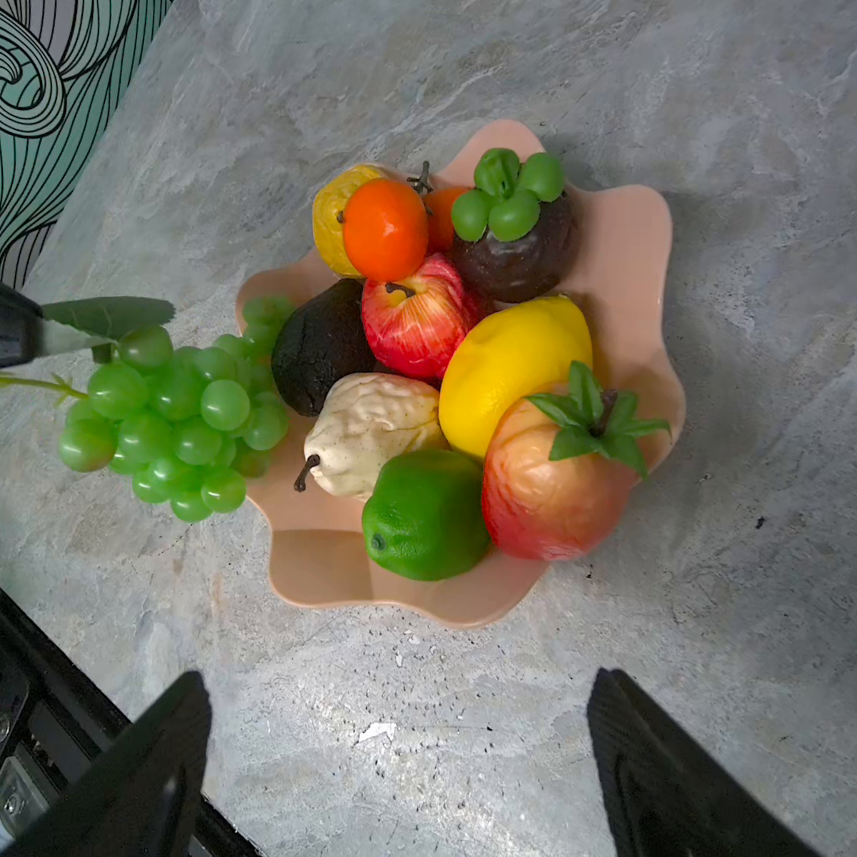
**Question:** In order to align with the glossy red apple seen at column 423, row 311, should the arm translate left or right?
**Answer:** Right, I think.

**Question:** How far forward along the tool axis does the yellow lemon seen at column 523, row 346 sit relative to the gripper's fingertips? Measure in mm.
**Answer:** Close to 134mm.

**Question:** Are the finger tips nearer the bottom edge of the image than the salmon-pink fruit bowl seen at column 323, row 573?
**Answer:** Yes.

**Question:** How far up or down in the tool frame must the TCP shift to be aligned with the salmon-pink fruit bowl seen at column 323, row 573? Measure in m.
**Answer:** The gripper should go 0.080m down.

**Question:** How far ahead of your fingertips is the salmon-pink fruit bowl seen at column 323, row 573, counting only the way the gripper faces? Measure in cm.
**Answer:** Approximately 11.8cm.

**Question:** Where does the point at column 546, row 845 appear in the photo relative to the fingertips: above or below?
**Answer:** In the photo, the point at column 546, row 845 is below the fingertips.

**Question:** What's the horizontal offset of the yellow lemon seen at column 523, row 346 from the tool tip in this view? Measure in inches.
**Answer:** About 2.2in right, I think.

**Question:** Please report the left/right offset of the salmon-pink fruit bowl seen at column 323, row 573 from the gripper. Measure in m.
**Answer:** Should be 0.034m left.

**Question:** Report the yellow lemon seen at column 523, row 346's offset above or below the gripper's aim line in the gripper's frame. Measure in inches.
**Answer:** You'd move 0.9in up.

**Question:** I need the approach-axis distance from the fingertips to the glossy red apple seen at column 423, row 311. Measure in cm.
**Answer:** That'd be 17.3cm.

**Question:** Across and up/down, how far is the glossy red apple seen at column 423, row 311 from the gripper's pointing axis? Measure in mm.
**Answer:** Move 16mm right and 26mm up.

